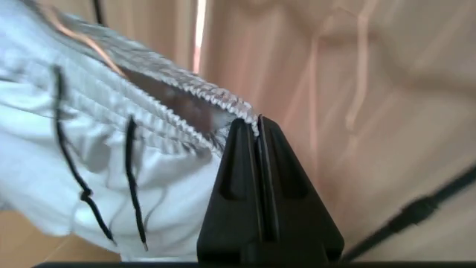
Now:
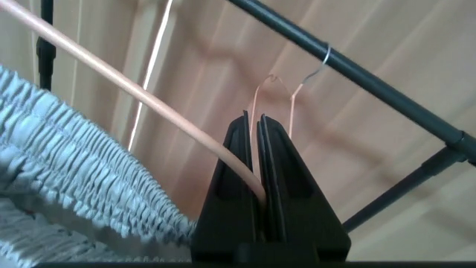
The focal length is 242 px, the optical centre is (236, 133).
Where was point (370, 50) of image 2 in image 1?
out of view
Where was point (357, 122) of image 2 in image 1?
[453, 45]
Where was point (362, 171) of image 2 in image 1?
[465, 111]
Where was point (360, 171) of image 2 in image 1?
[462, 112]
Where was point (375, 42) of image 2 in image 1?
out of view
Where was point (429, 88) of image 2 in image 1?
out of view
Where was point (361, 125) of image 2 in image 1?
[460, 48]
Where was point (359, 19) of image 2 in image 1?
out of view
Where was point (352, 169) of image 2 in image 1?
[450, 110]
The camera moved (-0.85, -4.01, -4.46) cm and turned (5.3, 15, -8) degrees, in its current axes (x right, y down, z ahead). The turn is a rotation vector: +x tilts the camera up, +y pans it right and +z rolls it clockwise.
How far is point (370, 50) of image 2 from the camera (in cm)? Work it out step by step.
In image 1: out of view, so can't triangulate
Depth by eye ~ 48.4 cm
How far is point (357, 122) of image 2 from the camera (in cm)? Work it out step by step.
In image 1: (453, 45)
Lens distortion: small
With the camera's turn undone = (453, 45) rotated by (-5.3, -15, 8) degrees = (362, 103)
Parallax in y = 103 - 122 = -19 px
Pixels from centre = 103 - 133 = -30 px
Depth = (focal length * move down - pixels from centre * move ahead) / parallax = (242 * (-4.01) - (-30) * (-4.46)) / (-19) = (-970.42 - 133.8) / (-19) = -1104.22 / (-19) = 58.1 cm
